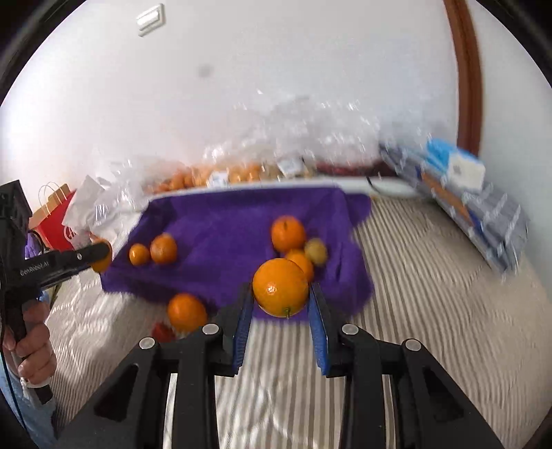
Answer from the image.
The distance from the camera to the surface at (245, 297) is 10.3 cm.
Looking through the camera, the surface at (328, 226) is about 27.9 cm away.
The depth of the surface at (173, 289) is 20.1 cm.
The surface at (287, 290) sits 10.8 cm from the camera.
From the surface at (328, 226) to the surface at (331, 229) it is 1.5 cm.
Comparing the surface at (201, 301) and the surface at (364, 225), the more distant object is the surface at (364, 225).
From where the picture was taken, the surface at (331, 229) is about 26.5 cm away.
The segment joining the surface at (364, 225) and the surface at (173, 289) has a length of 26.8 cm.
